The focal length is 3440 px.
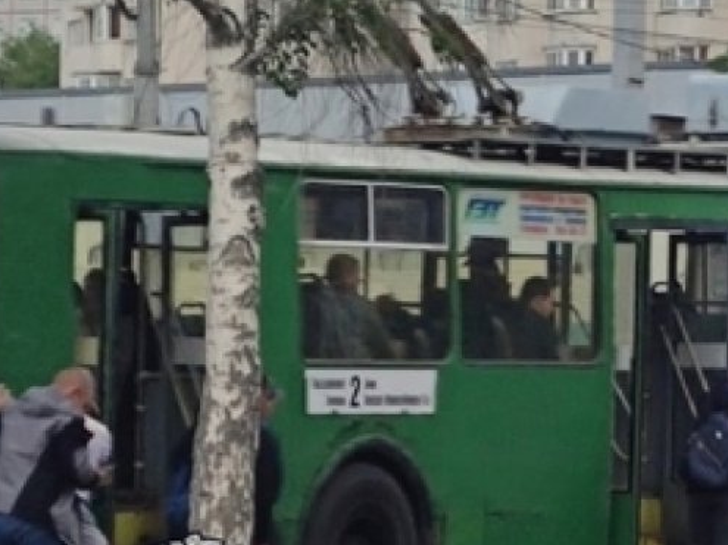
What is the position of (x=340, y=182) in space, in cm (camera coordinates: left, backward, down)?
(14, -1994, -52)

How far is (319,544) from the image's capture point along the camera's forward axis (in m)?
19.5

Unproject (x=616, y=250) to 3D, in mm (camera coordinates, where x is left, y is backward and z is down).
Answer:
(-1582, -21577, -138)

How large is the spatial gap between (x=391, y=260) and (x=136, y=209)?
6.48 ft

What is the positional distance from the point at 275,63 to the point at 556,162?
5.56 meters

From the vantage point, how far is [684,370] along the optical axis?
2203 cm

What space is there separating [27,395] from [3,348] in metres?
0.69

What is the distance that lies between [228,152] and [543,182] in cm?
545

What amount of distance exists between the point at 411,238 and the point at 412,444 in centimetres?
121

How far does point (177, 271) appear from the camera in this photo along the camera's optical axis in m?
19.1

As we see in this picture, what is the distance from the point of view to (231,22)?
52.0ft

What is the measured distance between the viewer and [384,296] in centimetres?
2012

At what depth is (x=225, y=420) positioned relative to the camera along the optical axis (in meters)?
16.0

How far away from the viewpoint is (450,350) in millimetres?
20511

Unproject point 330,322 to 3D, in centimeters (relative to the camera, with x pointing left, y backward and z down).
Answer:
(19, -1980, 29)

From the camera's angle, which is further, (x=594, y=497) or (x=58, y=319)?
(x=594, y=497)

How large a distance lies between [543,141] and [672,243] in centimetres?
120

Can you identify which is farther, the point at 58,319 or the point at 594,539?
the point at 594,539

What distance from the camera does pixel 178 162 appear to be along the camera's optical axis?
19.0 m

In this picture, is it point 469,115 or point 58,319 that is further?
point 469,115

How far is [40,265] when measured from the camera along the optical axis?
59.8 feet
